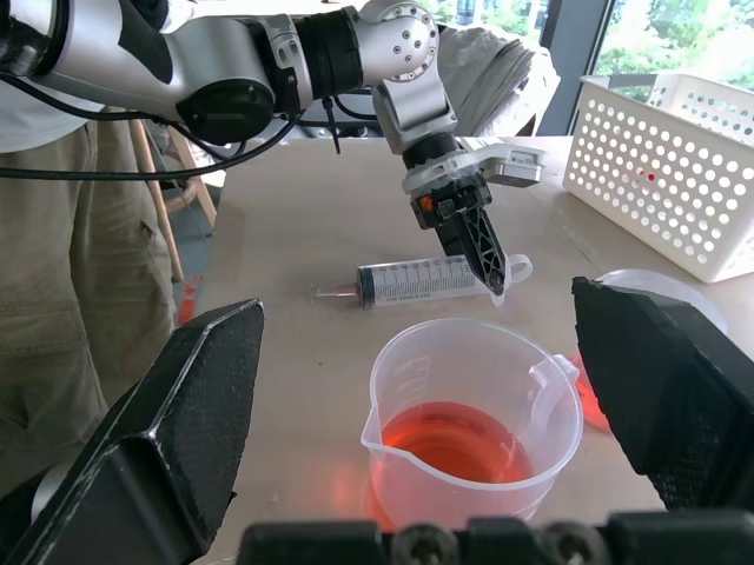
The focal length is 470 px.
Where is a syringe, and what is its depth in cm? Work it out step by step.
Location: (445, 277)
Endpoints: (400, 262), (404, 302)
Apparent size = sqrt((404 - 400)^2 + (302 - 262)^2) = 40 px
Real size: about 3.4 cm
Depth = focal length * real size / apparent size = 470 * 3.4 / 40 = 40.0 cm
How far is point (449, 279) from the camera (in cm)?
39.1
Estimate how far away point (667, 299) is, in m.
0.079
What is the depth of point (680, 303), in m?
0.077
